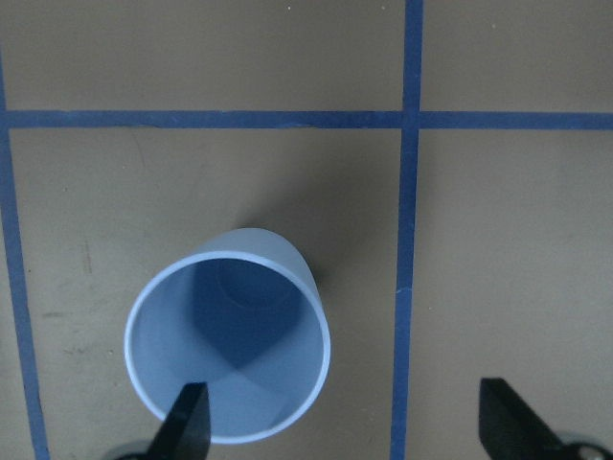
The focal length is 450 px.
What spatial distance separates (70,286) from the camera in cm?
27.2

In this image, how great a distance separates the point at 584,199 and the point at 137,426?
0.314m

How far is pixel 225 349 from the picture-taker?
234 millimetres

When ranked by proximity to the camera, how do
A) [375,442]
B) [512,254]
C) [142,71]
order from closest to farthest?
[142,71]
[512,254]
[375,442]

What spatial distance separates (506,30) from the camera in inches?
9.65

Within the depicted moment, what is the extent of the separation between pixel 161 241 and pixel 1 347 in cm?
12.6

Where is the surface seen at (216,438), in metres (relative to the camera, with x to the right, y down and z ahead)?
(-0.036, 0.082, 0.176)

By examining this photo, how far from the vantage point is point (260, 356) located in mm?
233

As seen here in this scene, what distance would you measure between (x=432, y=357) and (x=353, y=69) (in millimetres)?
182

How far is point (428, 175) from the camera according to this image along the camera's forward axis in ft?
0.854

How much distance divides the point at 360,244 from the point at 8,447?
269 mm

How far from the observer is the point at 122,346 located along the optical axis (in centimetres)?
28.0

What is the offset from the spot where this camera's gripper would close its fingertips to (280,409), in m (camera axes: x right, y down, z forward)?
(-0.024, 0.017, 0.025)

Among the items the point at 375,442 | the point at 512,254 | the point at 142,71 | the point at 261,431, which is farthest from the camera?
the point at 375,442

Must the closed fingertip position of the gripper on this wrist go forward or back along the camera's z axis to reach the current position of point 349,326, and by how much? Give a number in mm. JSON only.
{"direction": "forward", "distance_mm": 118}

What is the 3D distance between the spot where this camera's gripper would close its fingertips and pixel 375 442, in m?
0.161

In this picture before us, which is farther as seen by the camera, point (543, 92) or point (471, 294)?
point (471, 294)

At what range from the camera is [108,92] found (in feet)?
0.819

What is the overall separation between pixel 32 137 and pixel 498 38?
269mm

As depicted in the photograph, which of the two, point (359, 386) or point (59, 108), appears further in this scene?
point (359, 386)

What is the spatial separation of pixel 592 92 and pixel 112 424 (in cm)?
35.7

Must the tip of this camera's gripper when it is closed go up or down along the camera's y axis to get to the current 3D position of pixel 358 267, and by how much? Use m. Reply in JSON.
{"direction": "up", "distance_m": 0.035}

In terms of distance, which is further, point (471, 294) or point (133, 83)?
point (471, 294)

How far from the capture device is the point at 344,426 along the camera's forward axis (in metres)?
0.292

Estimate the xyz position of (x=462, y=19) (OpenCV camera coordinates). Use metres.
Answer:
(0.084, -0.115, 0.244)

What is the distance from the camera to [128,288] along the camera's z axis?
0.895 feet

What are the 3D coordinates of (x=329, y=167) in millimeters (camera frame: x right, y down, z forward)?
(12, -36, 259)
